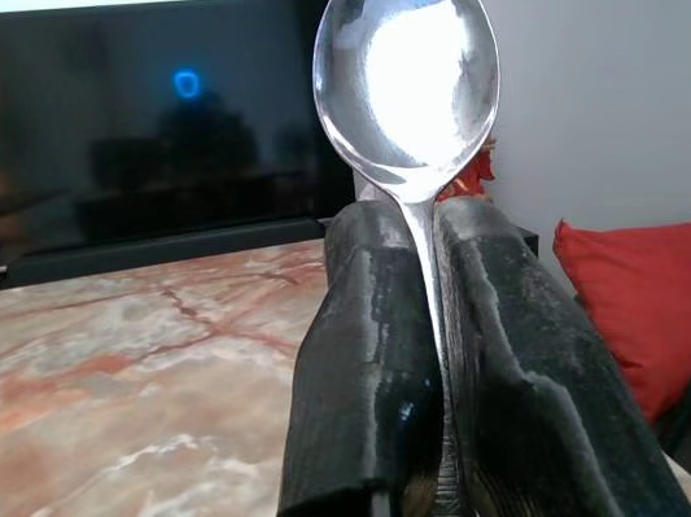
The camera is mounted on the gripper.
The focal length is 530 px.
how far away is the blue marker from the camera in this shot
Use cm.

The camera can't see the blue marker from here.

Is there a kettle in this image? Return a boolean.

False

